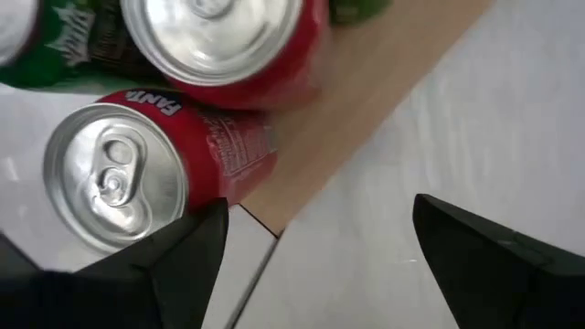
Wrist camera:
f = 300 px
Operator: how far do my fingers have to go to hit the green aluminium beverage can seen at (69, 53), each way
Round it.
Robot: left 4 in / up 2 in / forward 1 in
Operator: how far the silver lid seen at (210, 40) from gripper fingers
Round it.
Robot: 3 in
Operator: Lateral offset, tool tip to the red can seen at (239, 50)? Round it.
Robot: left 1 in
